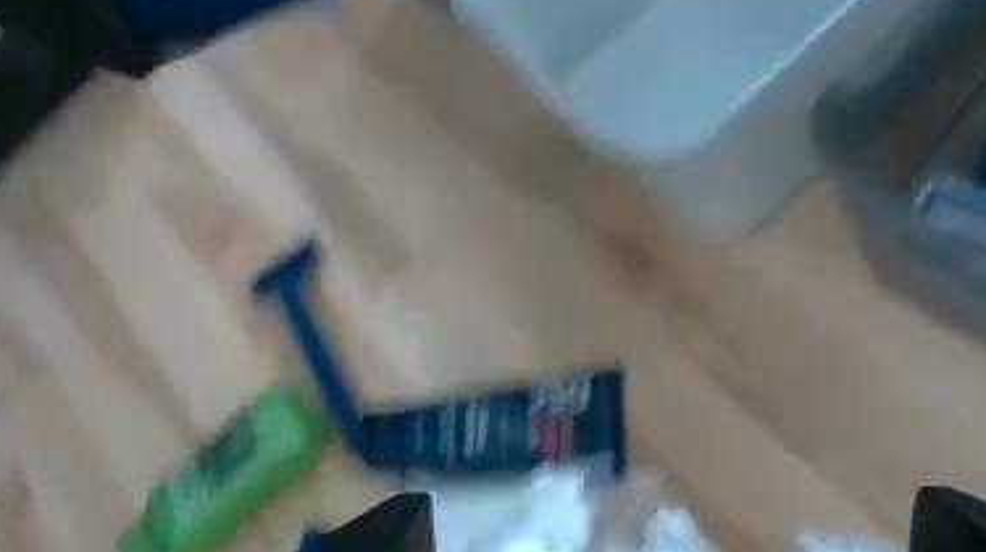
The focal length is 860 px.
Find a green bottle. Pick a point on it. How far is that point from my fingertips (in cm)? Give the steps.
Where the fingertips would meet: pixel (693, 540), depth ≈ 10.9 cm
Green bottle: pixel (261, 450), depth ≈ 35.0 cm
Ahead = object depth - fingertip depth = 35.0 - 10.9 = 24.1 cm
Right of the fingertips ≈ -15.3 cm
Down from the fingertips ≈ 0.5 cm
Total distance = sqrt(ahead^2 + right^2 + down^2) = sqrt(24.1^2 + (-15.3)^2 + 0.5^2) = 28.6 cm
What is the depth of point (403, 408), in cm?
36.2
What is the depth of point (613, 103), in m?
0.377
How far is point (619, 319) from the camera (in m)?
0.345
